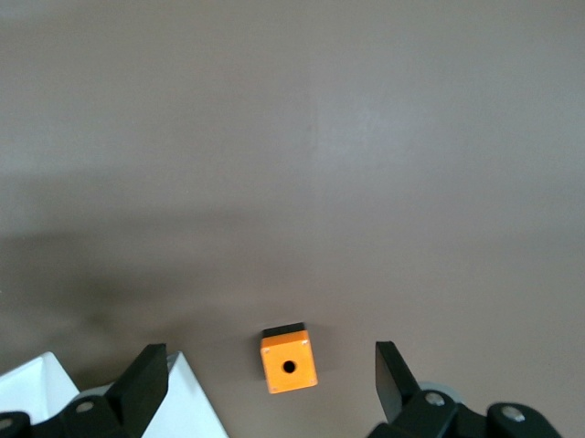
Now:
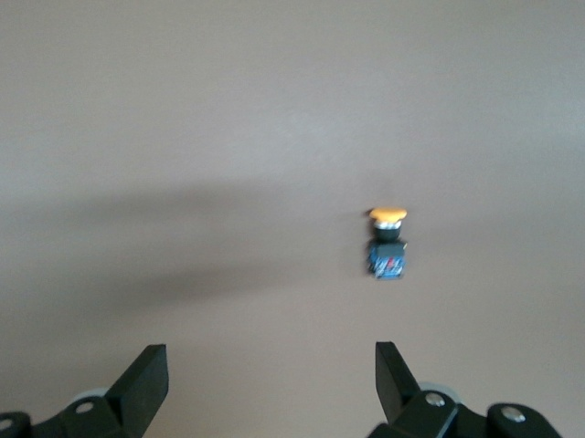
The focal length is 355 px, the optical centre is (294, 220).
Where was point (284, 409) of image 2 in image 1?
[422, 300]
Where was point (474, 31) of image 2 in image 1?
out of view
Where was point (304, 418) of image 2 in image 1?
[436, 309]
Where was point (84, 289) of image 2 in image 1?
[296, 198]
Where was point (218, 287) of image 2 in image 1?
[385, 203]
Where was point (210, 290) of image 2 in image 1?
[380, 205]
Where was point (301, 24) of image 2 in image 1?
[460, 18]
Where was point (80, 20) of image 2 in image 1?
[317, 14]
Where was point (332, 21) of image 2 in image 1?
[482, 16]
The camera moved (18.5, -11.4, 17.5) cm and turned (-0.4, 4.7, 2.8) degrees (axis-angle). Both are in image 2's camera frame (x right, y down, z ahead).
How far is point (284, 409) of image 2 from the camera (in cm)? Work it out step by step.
In image 1: (422, 300)
Lens distortion: small
Without the rotation = (422, 300) rotated by (0.4, -4.7, -2.8) degrees = (393, 290)
Parallax in y = 290 - 409 = -119 px
Pixels from centre = 290 - 220 = 70 px
Depth = (focal length * move down - pixels from centre * move ahead) / parallax = (355 * (-11.4) - 70 * 17.5) / (-119) = (-4047 - 1225) / (-119) = -5272 / (-119) = 44.3 cm
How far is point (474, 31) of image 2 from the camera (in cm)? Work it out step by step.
In image 1: out of view, so can't triangulate
Depth ≈ 39.8 cm
